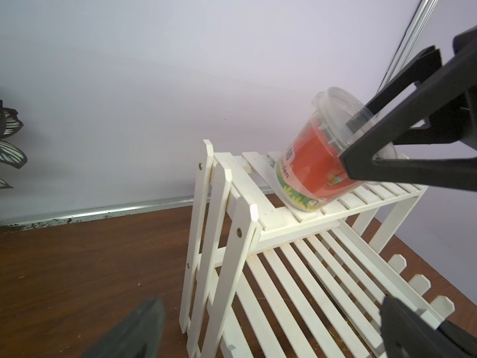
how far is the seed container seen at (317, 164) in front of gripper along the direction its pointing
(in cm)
Close to 7 cm.
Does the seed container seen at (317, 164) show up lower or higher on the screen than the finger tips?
The seed container seen at (317, 164) is higher in the photo.
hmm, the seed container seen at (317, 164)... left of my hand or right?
Pretty sure it's right.
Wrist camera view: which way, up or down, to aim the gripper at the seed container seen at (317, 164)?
It's up.
